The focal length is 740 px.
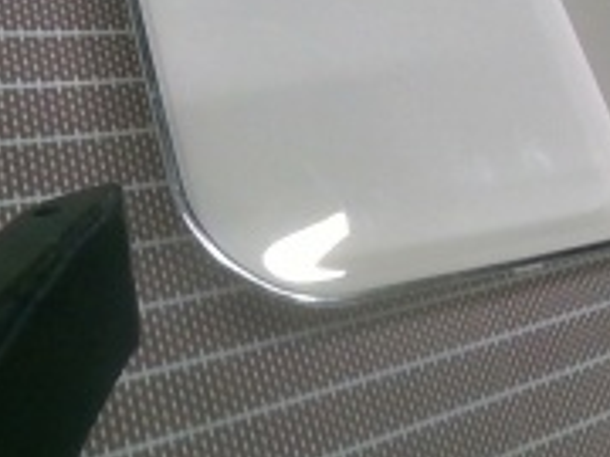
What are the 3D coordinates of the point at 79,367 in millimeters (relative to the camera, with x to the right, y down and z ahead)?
(-24, 15, 82)

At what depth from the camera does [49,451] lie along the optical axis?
0.247 feet

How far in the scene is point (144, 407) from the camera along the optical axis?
0.467 ft

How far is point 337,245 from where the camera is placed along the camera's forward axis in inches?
6.58

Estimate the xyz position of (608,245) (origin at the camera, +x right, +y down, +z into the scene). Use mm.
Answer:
(82, 5, 193)

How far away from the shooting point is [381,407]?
0.16 m

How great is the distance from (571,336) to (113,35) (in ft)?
0.43

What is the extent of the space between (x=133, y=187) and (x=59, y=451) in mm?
85

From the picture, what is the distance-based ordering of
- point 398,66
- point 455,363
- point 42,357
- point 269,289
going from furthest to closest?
point 398,66, point 455,363, point 269,289, point 42,357

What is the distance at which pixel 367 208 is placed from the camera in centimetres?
17.3

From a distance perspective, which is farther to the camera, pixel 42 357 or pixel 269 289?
pixel 269 289

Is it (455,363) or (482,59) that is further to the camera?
(482,59)

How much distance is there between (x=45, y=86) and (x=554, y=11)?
156 mm

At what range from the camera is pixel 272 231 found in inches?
6.41

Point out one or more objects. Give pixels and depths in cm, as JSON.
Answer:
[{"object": "plate", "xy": [381, 35], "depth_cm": 19.5}]

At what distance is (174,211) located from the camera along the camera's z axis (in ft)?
0.52

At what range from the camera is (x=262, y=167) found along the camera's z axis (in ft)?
0.55

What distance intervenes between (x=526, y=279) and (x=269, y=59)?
85 mm
